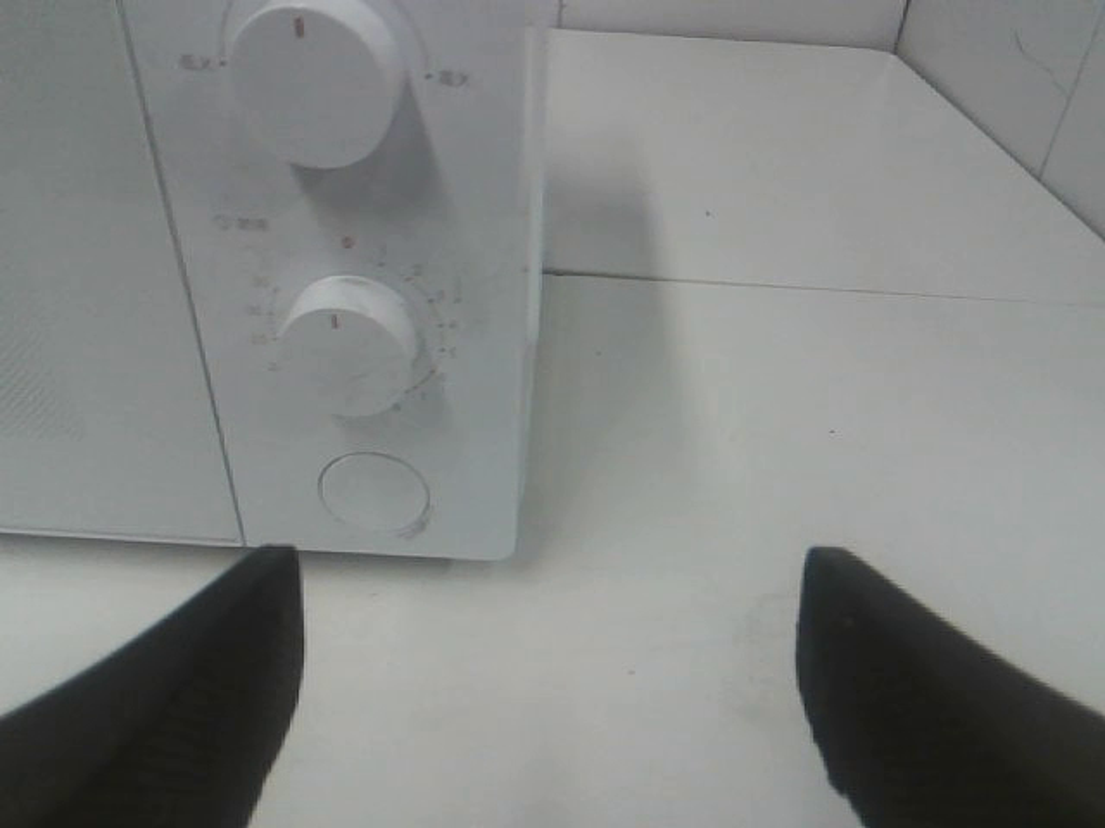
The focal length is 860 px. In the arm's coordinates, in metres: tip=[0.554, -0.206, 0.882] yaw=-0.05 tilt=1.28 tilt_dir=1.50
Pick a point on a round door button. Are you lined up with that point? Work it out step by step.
Round door button: pixel (375, 490)
Where the gripper would land if it went straight down: below the picture
Offset right in the picture: about -0.046 m
Offset up in the picture: about 0.125 m
Picture right, in the arm's axes = (cos(yaw), sin(yaw)) = (cos(-0.05), sin(-0.05)) = (0.999, -0.050)
Picture up, in the arm's axes = (-sin(yaw), cos(yaw)) = (0.050, 0.999)
Move = offset right * picture right + offset up * picture up = -0.046 * (0.999, -0.050) + 0.125 * (0.050, 0.999) = (-0.040, 0.127) m
Target = tip + move = (0.554, -0.206) + (-0.040, 0.127) = (0.514, -0.079) m
Distance to move = sqrt((-0.040)^2 + 0.127^2) = 0.133 m
Lined up (within 0.02 m)? 0.133 >= 0.02, so no
